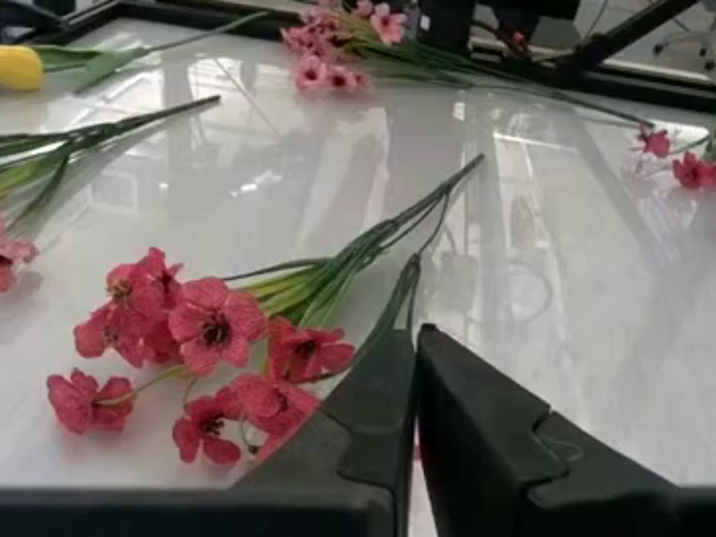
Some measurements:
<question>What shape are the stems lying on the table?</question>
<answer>Long and thin</answer>
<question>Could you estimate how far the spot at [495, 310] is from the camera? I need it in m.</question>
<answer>about 0.349 m</answer>
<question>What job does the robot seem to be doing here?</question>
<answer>Probably picking up artificial flowers</answer>
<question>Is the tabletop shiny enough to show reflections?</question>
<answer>Yes, it is</answer>
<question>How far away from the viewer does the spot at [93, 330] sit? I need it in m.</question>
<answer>about 0.264 m</answer>
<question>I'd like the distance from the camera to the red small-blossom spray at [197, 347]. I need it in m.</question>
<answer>about 0.247 m</answer>
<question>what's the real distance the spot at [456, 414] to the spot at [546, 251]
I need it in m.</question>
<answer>about 0.347 m</answer>
